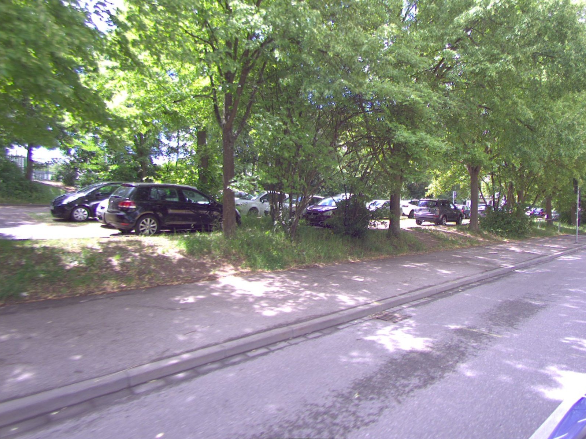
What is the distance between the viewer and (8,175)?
2249 centimetres

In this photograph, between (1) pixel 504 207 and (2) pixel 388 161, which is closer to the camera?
(2) pixel 388 161

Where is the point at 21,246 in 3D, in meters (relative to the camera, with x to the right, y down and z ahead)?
(-5.07, 0.49, 6.90)

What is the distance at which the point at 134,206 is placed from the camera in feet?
32.0

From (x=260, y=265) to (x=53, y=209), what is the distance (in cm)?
949

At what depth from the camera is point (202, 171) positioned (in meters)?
17.7

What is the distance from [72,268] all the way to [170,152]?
110 feet

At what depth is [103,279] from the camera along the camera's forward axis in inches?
244

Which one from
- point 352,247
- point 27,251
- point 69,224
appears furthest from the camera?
point 69,224

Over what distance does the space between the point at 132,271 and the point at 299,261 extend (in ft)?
12.5

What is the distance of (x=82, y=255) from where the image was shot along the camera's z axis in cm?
692

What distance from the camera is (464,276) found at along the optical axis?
851 cm

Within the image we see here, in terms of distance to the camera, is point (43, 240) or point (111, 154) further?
point (111, 154)

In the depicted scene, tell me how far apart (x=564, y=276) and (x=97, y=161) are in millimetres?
30204

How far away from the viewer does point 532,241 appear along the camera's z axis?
60.9 ft

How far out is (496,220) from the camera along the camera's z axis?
22510 millimetres

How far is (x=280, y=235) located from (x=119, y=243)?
13.0 feet

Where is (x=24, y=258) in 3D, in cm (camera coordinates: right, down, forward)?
(-460, 64, 634)

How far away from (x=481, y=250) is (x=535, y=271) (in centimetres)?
369

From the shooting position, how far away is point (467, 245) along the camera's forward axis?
15277 mm

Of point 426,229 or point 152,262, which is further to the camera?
point 426,229

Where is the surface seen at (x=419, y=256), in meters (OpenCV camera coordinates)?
(4.02, 1.14, 11.46)

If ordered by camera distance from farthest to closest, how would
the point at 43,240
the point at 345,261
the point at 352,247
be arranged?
the point at 352,247 → the point at 345,261 → the point at 43,240
